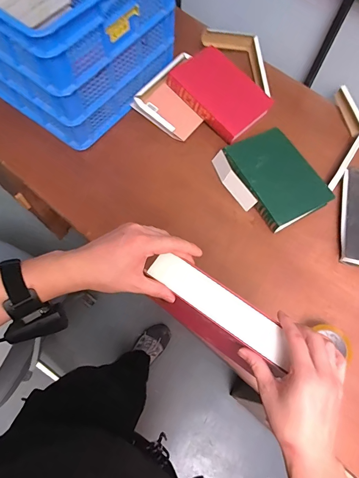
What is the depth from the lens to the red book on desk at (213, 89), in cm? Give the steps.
Edges: (186, 60), (253, 124)
Actual size parallel to the image plane: about 27.5 cm
Size in pixels = sqrt((253 - 186)^2 + (124 - 60)^2) = 93 px
Focal length: about 340 px
Distance = focal length * actual size / size in pixels = 340 * 27.5 / 93 = 100.5 cm
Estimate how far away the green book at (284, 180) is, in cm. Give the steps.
Edges: (253, 136), (303, 217)
Actual size parallel to the image plane: about 26.0 cm
Size in pixels = sqrt((303 - 253)^2 + (217 - 136)^2) = 95 px
Distance = focal length * actual size / size in pixels = 340 * 26.0 / 95 = 93.1 cm
